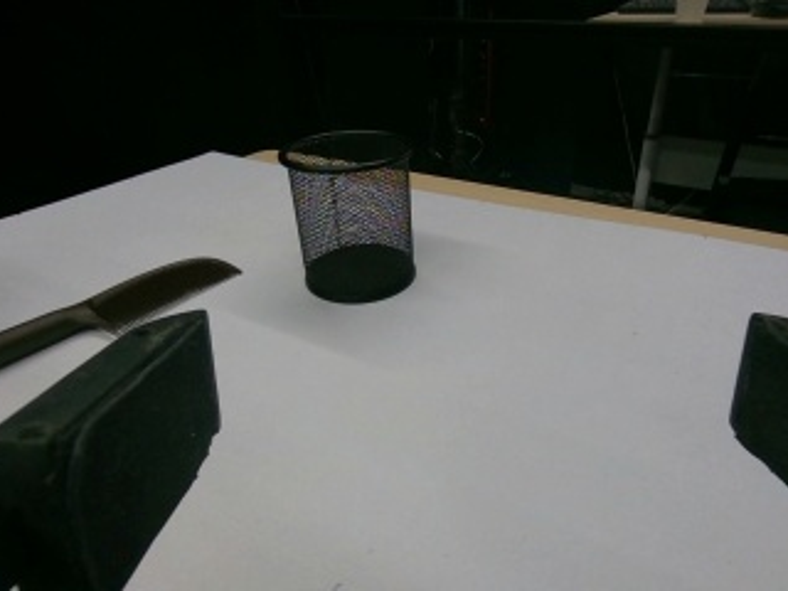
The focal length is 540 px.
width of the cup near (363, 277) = 76 millimetres
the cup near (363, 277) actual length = 124 millimetres
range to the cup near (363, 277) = 365 millimetres
